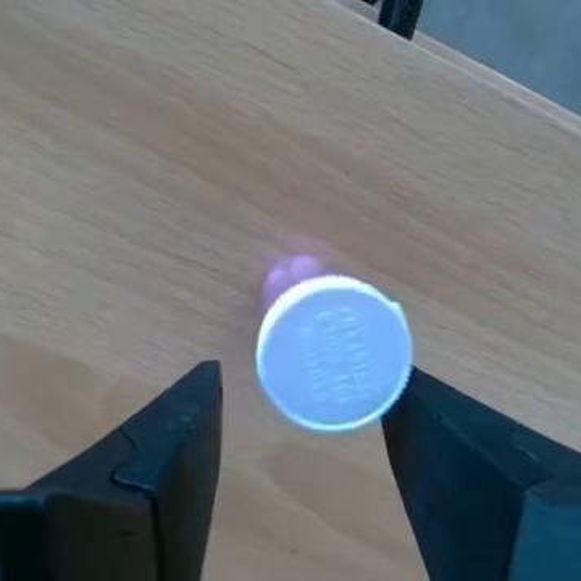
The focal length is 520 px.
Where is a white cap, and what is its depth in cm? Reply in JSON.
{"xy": [336, 341], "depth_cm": 8.8}
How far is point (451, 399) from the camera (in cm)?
8.7
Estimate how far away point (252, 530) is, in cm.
17.1
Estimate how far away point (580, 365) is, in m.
0.160
